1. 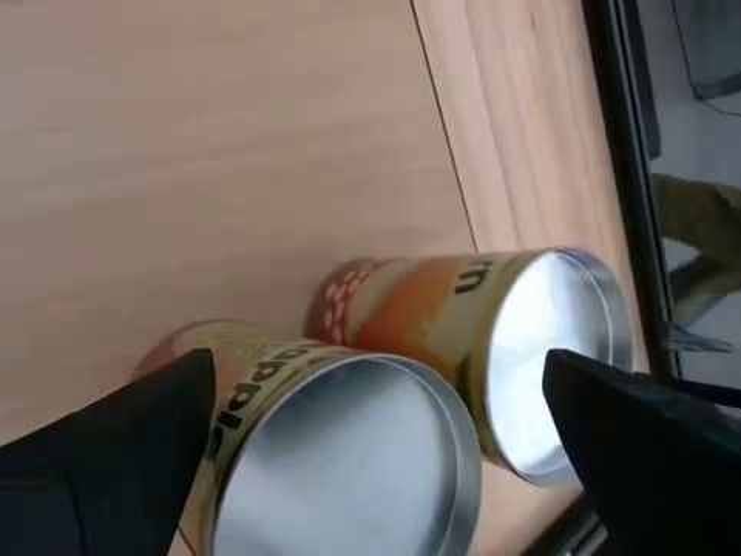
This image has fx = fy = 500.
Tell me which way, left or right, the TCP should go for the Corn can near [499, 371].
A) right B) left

A

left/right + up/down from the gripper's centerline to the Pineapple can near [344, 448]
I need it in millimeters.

10 mm to the left; 18 mm down

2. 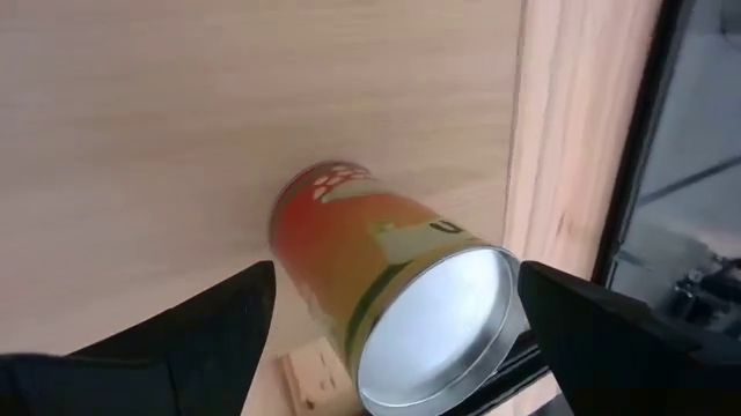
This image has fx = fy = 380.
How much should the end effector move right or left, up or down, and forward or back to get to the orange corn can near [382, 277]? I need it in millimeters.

6 mm to the left; 3 mm down; 4 mm forward

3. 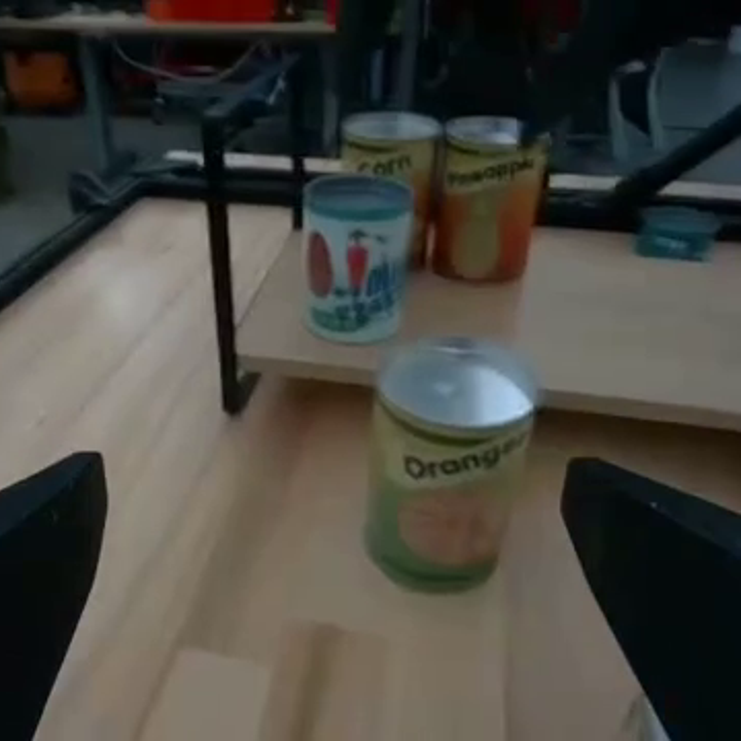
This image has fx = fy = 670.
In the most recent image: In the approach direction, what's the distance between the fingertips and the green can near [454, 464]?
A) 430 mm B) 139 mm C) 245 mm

B

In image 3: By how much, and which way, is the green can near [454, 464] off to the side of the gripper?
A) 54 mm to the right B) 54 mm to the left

A

